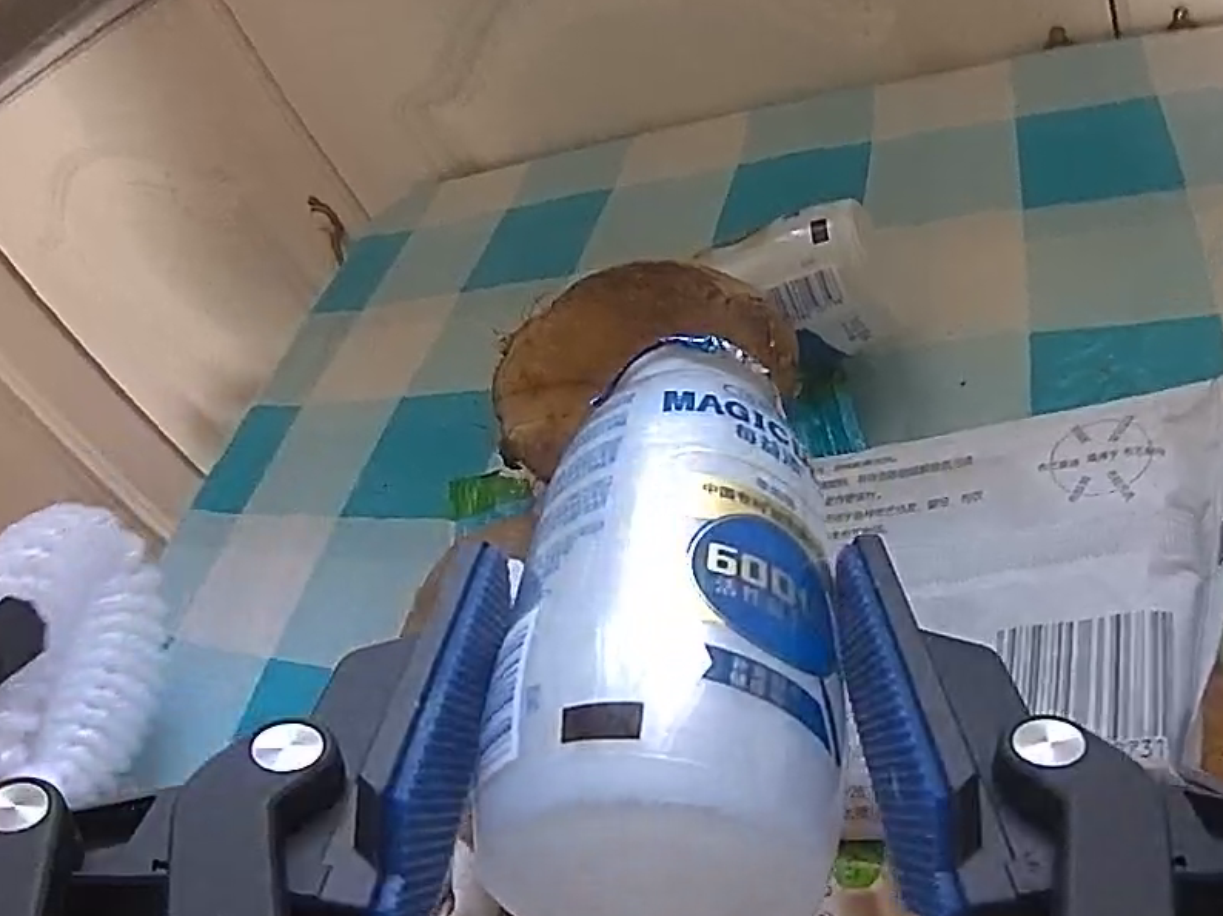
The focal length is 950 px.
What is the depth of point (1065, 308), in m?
0.255
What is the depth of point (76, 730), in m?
0.198
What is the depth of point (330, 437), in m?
0.346
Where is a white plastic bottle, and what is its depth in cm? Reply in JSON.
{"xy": [655, 812], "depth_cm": 8.3}
